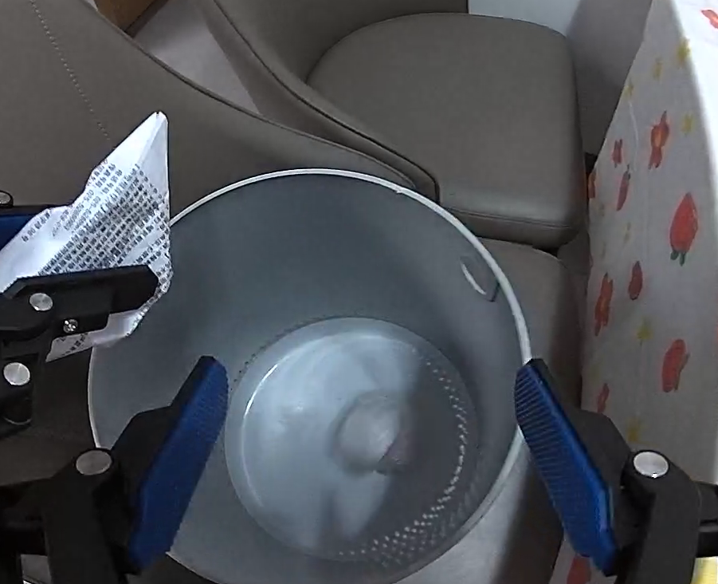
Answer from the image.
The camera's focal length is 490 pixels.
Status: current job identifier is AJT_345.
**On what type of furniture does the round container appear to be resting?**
A grey-brown upholstered chair.

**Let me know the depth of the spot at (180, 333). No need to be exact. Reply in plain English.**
The picture puts the spot at (180, 333) at a depth of 31 cm.

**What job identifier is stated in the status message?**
AJT_345

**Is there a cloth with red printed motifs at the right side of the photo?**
Yes, a light-coloured cloth with red motifs is visible on the right.

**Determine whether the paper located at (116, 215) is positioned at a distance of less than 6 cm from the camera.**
Nope

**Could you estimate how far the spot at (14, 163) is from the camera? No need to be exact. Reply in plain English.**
The estimated depth of the spot at (14, 163) from the camera is 28 cm.

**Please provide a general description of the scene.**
A round grey container with a light rim is viewed from above, surrounded by grey-brown upholstered chairs. A black gripper at the left holds a crumpled piece of printed paper near the rim, while blue-padded gripper fingers extend from the bottom of the view. A patterned cloth hangs along the right side.

